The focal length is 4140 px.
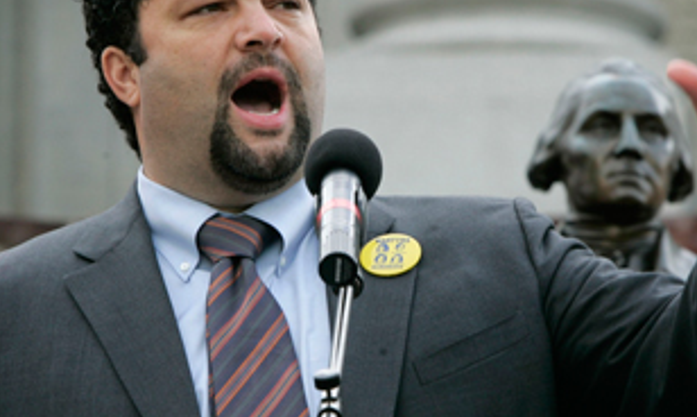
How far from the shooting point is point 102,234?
6.43 m

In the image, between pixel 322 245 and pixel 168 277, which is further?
pixel 168 277

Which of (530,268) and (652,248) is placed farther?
(652,248)

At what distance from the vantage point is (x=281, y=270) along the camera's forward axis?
626 centimetres

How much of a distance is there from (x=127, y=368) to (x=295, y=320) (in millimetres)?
325

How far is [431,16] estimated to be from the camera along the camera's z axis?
1879 cm

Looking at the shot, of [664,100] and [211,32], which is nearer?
[211,32]

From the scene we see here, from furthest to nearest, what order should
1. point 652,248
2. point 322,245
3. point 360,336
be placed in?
point 652,248
point 360,336
point 322,245

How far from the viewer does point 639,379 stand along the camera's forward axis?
18.9 feet

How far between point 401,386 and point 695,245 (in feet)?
34.4

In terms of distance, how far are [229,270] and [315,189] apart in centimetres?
84

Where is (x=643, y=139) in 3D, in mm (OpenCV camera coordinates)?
(693, -162, 9703)

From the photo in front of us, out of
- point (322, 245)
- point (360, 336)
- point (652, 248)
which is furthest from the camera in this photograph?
point (652, 248)

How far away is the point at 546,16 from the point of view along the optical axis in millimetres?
18552

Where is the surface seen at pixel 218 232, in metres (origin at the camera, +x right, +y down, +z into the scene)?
(-0.20, 0.04, 6.34)

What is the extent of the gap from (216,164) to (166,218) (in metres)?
0.17

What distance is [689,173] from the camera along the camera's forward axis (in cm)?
1009

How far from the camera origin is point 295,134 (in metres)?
6.23

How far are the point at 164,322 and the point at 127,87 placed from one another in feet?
3.31

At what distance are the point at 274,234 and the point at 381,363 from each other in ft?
1.72

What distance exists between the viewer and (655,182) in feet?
31.5

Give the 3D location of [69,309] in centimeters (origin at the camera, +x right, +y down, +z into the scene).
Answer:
(-42, 15, 615)

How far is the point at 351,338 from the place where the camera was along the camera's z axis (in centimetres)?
591
